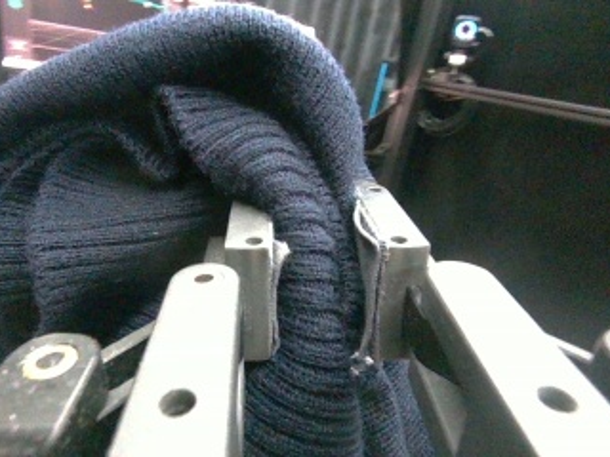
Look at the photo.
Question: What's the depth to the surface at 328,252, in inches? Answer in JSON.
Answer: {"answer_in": 3.6}

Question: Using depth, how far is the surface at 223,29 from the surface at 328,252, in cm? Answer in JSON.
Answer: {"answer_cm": 5.8}

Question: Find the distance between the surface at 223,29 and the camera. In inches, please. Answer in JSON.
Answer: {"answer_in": 3.8}

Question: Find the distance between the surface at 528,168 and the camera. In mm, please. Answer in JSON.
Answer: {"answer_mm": 1503}

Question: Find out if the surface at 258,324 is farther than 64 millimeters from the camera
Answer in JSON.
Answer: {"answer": true}

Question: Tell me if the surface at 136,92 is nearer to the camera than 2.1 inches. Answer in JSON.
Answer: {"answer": false}

